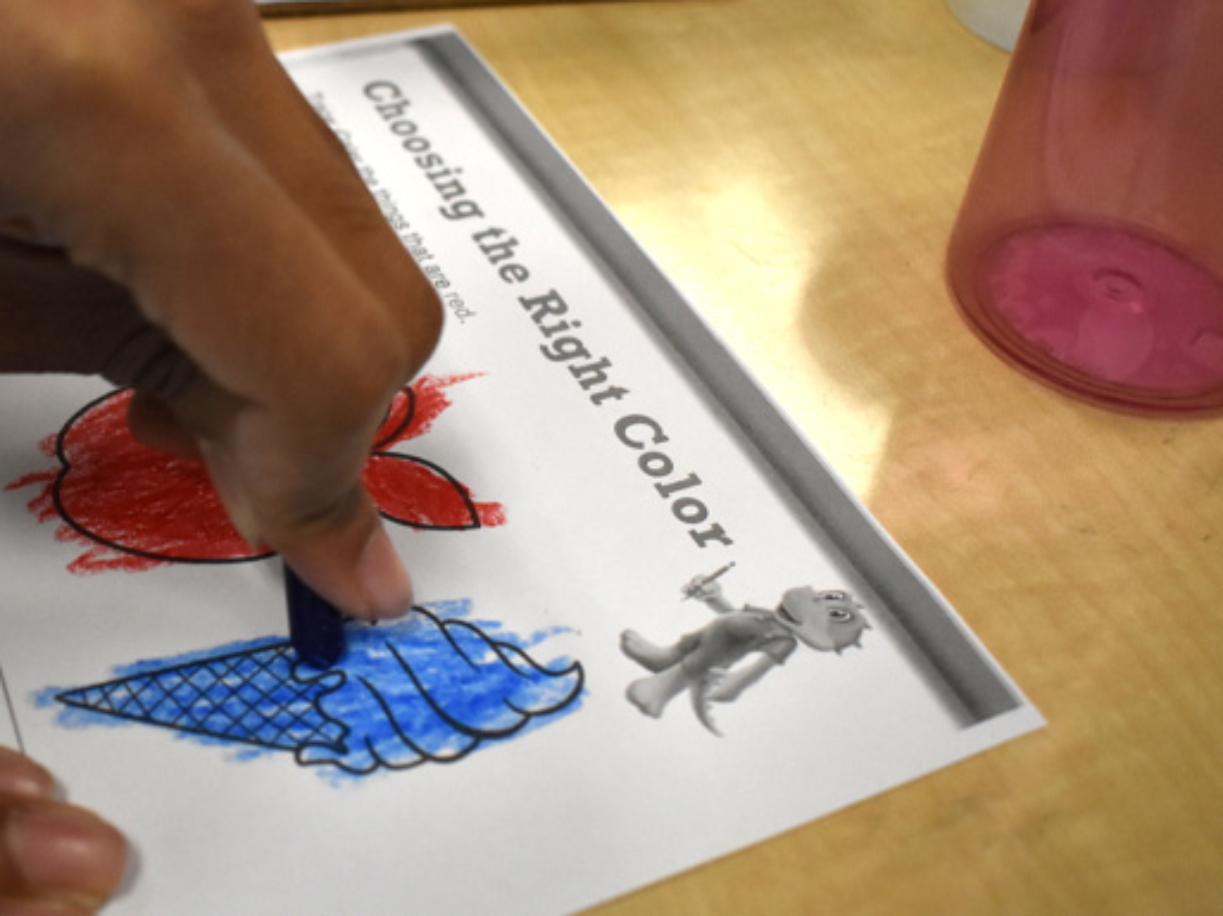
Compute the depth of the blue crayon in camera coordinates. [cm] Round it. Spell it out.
thirty-one centimetres

